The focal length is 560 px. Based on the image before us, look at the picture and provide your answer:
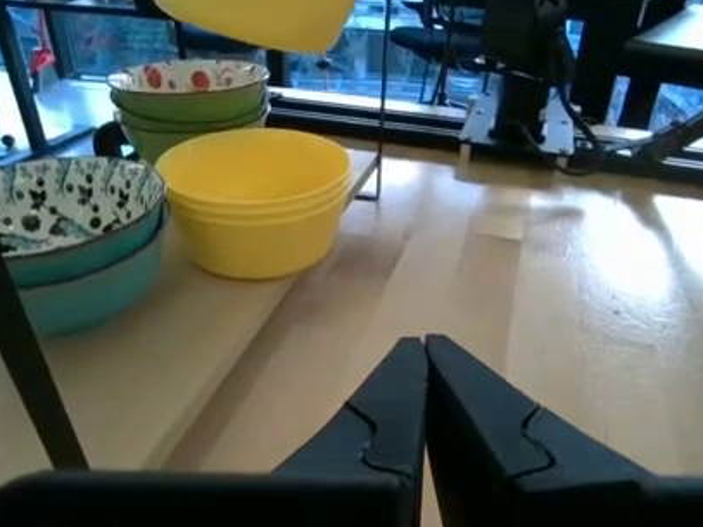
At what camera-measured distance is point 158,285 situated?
1.077 ft

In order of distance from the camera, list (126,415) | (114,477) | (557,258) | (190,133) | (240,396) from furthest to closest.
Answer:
(557,258) > (190,133) > (240,396) > (126,415) > (114,477)

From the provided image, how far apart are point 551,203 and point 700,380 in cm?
24.8

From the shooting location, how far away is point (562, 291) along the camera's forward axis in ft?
1.374

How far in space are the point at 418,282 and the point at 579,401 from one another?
14.7 cm

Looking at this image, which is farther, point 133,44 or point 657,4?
point 133,44

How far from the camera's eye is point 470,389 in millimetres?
80

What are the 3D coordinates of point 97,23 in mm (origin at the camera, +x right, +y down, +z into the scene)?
(-1492, -1411, 3305)

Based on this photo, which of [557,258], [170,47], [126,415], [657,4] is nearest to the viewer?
[126,415]

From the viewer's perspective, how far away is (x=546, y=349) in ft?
1.188

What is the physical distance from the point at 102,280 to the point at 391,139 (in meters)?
0.478

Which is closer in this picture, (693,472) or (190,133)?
(693,472)

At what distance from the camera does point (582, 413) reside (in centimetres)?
31.5

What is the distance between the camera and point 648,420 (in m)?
0.310

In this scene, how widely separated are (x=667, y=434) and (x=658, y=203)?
1.057 feet

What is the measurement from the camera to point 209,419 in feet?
1.008

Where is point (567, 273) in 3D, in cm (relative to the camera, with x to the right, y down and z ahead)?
(17.1, 0.8, 44.0)

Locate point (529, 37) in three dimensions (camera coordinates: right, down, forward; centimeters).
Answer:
(17.8, -22.5, 55.6)

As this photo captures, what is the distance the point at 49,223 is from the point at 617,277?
401 millimetres

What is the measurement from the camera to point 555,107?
27.14 inches

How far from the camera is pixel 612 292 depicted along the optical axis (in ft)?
1.369

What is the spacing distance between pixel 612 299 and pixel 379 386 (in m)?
0.380

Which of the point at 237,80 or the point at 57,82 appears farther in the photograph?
the point at 57,82
